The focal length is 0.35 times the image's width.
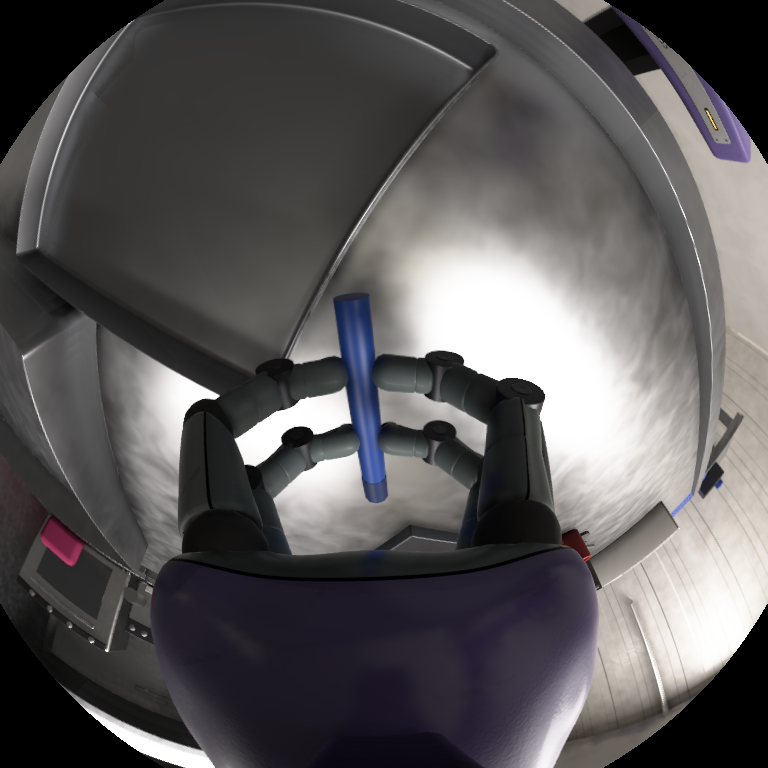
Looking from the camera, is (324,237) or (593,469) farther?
(593,469)

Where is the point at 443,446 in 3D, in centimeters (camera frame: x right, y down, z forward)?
(2.6, 2.8, 11.4)

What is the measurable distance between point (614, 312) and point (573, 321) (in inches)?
2.09

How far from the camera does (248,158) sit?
3.90 inches

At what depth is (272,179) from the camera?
109 millimetres

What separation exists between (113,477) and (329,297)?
395 millimetres

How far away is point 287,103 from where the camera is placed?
0.271ft

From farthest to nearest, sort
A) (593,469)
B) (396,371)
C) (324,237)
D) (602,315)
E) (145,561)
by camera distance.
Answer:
1. (145,561)
2. (593,469)
3. (602,315)
4. (324,237)
5. (396,371)

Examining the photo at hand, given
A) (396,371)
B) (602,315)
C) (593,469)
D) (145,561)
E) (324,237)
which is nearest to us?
(396,371)

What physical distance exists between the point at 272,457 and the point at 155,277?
0.154m

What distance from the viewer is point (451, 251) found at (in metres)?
0.141

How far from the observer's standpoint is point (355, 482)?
241mm

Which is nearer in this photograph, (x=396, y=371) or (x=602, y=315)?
(x=396, y=371)

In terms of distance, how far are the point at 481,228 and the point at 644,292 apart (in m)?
0.186

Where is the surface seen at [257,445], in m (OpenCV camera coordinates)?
(-0.110, 0.054, 0.210)

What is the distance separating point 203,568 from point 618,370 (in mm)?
316

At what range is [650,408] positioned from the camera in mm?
234

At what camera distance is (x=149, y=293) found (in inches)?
5.14

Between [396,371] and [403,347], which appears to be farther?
[403,347]

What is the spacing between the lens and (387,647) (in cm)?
1.8

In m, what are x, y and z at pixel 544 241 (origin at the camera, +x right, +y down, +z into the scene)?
(0.106, -0.094, 0.137)

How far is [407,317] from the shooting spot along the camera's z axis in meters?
0.162

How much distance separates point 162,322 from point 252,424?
0.464 ft
